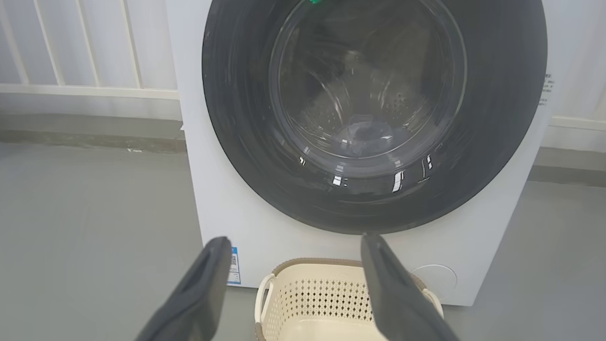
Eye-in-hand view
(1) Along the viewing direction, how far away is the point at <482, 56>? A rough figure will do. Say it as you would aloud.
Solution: forty-three centimetres
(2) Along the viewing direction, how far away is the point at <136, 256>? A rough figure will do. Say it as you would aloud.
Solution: seventy-eight centimetres
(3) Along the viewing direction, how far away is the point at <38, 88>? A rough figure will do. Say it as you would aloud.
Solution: one hundred thirty-four centimetres
